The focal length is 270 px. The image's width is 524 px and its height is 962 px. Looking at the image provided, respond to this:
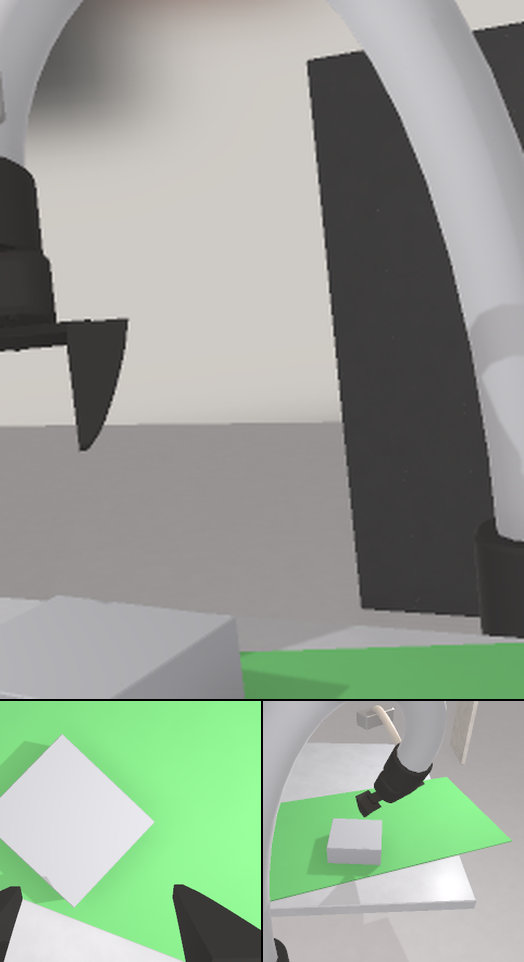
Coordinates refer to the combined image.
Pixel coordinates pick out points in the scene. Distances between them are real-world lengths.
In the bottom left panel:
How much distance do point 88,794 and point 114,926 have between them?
13.9 centimetres

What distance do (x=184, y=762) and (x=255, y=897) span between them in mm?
159

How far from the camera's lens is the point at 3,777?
274 millimetres

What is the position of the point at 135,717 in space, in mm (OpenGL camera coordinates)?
(5, 120, -288)

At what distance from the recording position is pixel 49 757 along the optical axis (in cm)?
23.6

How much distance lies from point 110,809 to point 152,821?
0.038 metres

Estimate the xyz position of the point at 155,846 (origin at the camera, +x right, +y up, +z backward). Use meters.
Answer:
(0.026, -0.015, -0.287)

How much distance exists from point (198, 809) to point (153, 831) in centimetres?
5.3

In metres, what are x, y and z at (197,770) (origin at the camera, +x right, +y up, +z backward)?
(0.070, 0.064, -0.293)

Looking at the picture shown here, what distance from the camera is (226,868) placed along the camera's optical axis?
0.293 meters

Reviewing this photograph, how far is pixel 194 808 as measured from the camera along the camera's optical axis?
292 millimetres

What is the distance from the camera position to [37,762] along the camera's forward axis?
0.769 ft

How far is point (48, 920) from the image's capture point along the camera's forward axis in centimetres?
27.8

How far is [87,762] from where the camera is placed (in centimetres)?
23.8

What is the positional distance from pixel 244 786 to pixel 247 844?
0.061 metres

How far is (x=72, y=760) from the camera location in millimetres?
237

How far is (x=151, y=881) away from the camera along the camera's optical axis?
11.25 inches
